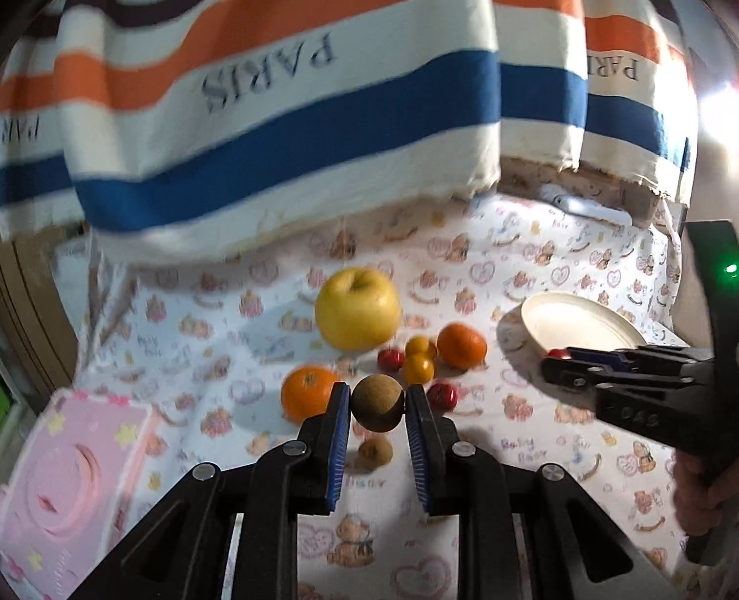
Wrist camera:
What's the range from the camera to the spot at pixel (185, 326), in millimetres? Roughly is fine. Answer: Roughly 321mm
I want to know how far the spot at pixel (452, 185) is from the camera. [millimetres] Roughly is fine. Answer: Roughly 205mm
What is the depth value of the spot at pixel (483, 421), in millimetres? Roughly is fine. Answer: Roughly 224mm
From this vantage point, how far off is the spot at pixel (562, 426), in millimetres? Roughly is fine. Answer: Roughly 208mm
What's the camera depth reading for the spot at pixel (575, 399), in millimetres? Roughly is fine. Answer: Roughly 234mm
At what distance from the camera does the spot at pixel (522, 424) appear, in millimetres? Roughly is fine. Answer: Roughly 217mm
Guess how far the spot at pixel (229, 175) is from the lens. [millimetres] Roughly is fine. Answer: Roughly 228mm
